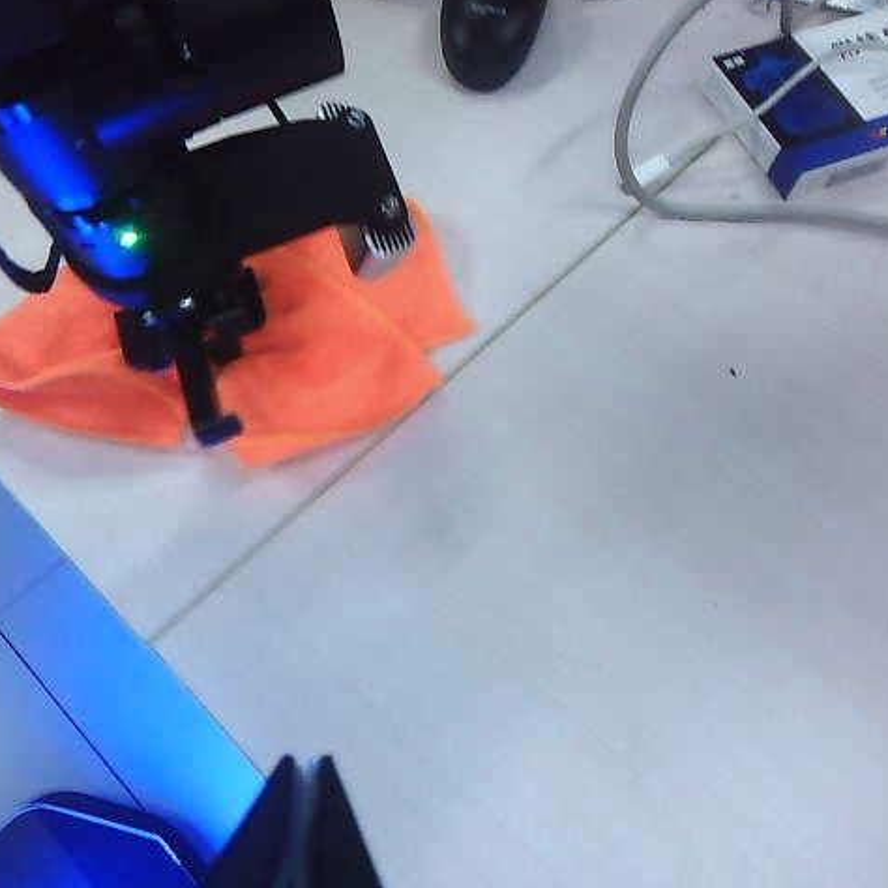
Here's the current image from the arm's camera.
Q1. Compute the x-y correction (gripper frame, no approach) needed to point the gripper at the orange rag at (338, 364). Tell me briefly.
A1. You'd move 1.9 cm left and 10.3 cm down.

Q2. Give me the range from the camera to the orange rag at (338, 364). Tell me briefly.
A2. The camera is 40.8 cm from the orange rag at (338, 364).

